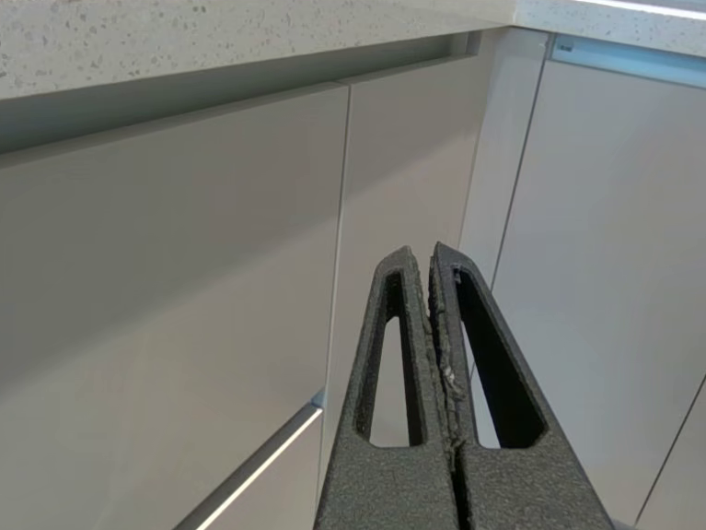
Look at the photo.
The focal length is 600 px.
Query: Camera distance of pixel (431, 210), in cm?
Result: I'd say 74.5 centimeters.
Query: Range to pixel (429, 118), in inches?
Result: It's roughly 25.7 inches from the lens.
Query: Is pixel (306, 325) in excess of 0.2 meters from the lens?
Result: yep
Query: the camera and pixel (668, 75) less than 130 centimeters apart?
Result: yep
